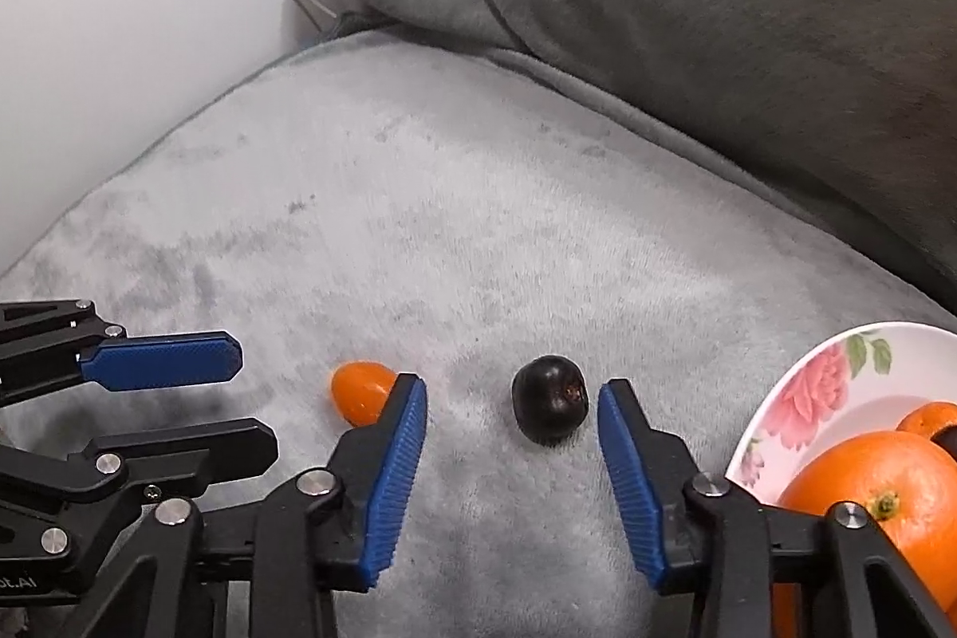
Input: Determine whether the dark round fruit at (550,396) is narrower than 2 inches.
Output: yep
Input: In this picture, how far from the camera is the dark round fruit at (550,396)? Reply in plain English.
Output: About 6.0 inches.
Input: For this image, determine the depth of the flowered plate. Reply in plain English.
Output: 5.6 inches from the camera.
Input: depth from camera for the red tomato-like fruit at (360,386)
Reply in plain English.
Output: Estimated at 6.4 inches.
